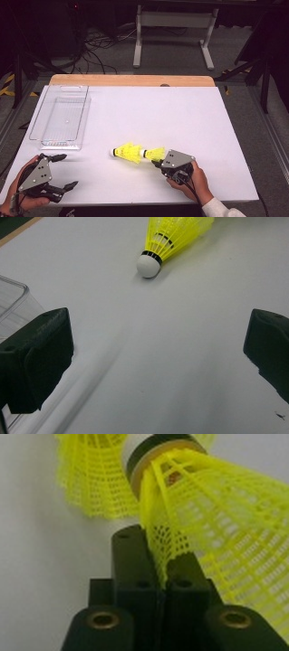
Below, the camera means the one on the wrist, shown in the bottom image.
Input: Report the depth value at the spot at pixel 170,625.
Output: roughly 7.8 cm
Input: What distance separates the spot at pixel 85,540 from the camera?
Output: roughly 15.8 cm
Input: Tell me how far into the scene the spot at pixel 150,470 sits, measured from the camera.
Output: roughly 11.1 cm
Input: Find the real distance, not the image one, between the spot at pixel 111,614 and the spot at pixel 155,468.
Output: roughly 4.7 cm
Input: How far is the spot at pixel 217,637 to the spot at pixel 150,470?
Output: roughly 5.8 cm
